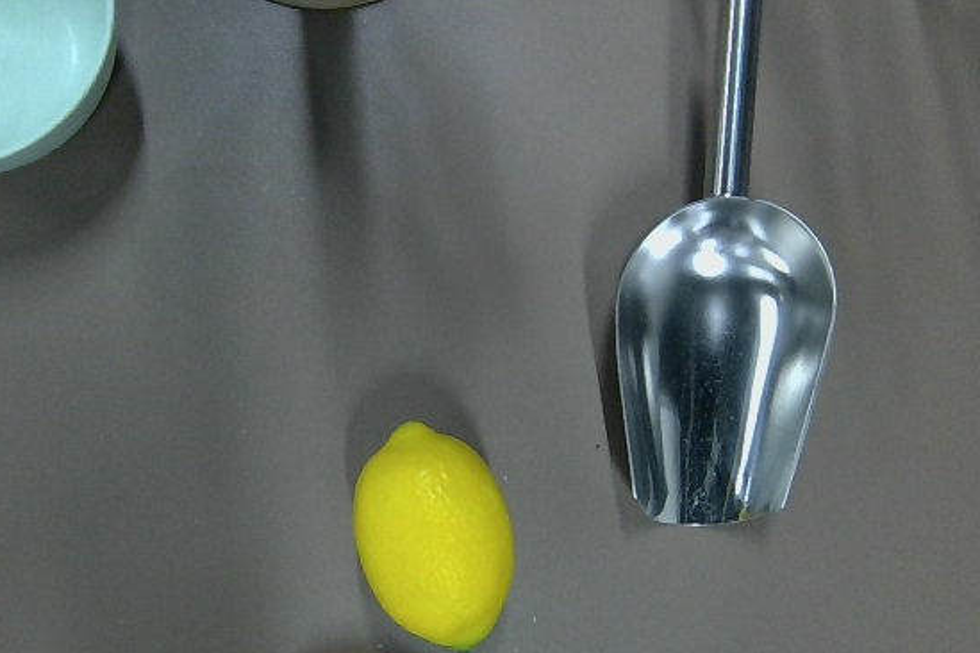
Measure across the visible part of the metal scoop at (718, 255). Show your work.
Physical size ≈ 8.4 cm
Edges: (648, 237), (835, 285)
Size in the image = √((835 - 648)² + (285 - 237)²) = 193 px
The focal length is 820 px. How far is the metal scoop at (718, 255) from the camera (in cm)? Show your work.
Depth = focal length × physical size / size in the image = 820 × 8.4 / 193 = 35.7 cm
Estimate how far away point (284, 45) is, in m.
0.397
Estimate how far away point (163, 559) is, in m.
0.366
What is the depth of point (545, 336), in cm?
38.9
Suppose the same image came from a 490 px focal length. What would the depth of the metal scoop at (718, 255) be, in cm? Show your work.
Depth = focal length × physical size / size in the image = 490 × 8.4 / 193 = 21.3 cm
